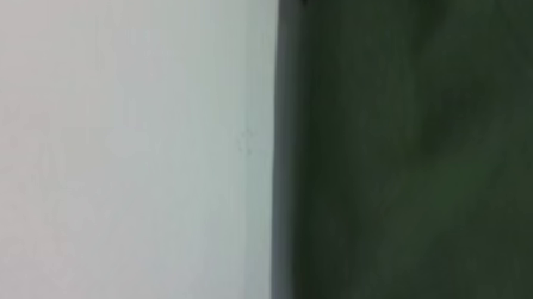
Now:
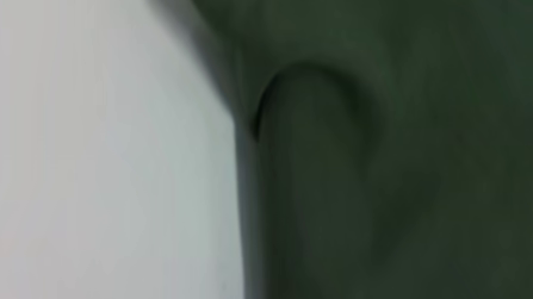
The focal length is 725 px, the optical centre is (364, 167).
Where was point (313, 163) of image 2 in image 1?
[365, 32]
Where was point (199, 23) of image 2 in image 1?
out of view
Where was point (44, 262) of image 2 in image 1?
[49, 91]
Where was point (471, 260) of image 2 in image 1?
[519, 176]
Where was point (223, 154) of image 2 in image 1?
[265, 7]
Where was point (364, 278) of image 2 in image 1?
[406, 171]
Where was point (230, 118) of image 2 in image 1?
out of view
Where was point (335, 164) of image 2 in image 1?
[390, 39]
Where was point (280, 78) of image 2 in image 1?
out of view
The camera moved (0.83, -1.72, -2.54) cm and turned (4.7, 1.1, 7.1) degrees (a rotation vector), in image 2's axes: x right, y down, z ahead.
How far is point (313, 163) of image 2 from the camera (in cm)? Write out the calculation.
In image 1: (365, 32)
Lens distortion: small
Corrected for the turn = (365, 32) rotated by (-4.7, -1.1, -7.1) degrees = (338, 94)
Parallax in y = 94 - 163 = -69 px
Pixels from centre = 94 - 167 = -73 px
Depth = (focal length * move down - pixels from centre * move ahead) / parallax = (725 * (-1.72) - (-73) * (-2.54)) / (-69) = (-1247 - 185.42) / (-69) = -1432.42 / (-69) = 20.8 cm
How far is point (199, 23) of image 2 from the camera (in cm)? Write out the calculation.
In image 1: out of view, so can't triangulate
Depth by eye ~ 20.7 cm
